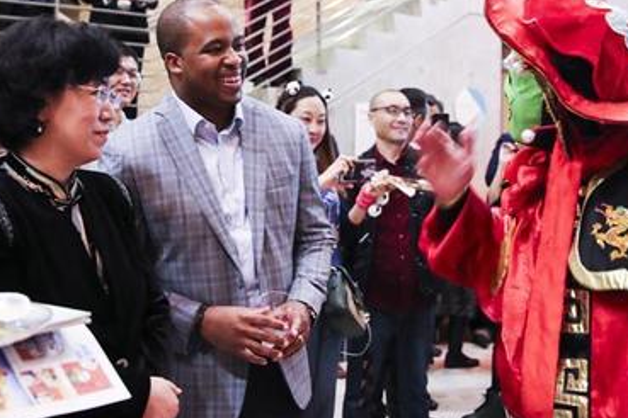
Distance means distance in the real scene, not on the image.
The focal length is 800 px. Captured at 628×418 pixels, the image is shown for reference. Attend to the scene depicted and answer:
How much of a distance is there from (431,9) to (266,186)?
6.46 meters

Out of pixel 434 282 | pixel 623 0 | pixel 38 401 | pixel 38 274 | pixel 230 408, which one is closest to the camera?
pixel 38 401

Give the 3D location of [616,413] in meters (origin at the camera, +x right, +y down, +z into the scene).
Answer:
(0.65, 0.44, 1.74)

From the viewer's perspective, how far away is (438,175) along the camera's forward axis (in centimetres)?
199

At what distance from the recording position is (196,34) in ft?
7.42

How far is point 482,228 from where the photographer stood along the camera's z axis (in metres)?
2.06

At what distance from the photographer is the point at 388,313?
3975 mm

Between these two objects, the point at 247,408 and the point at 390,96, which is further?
the point at 390,96

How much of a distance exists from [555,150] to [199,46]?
1.02 m

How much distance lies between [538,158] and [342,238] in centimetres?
202

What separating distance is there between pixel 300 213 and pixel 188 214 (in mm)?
409

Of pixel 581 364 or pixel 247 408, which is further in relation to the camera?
pixel 247 408

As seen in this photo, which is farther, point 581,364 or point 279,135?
point 279,135

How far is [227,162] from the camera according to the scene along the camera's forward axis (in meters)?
2.30

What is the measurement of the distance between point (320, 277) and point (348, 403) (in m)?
1.73

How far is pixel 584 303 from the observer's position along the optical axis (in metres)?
1.80

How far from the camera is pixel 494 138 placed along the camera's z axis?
8.87 metres

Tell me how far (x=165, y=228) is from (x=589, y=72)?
1161 millimetres

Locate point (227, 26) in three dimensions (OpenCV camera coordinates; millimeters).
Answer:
(-253, -534, 2295)

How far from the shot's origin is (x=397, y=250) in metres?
3.96

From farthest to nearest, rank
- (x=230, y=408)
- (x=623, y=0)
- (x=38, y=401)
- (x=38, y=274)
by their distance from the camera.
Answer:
1. (x=623, y=0)
2. (x=230, y=408)
3. (x=38, y=274)
4. (x=38, y=401)

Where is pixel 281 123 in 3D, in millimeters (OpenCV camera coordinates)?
(-98, -261, 2399)

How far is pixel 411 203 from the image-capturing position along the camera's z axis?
4008 millimetres
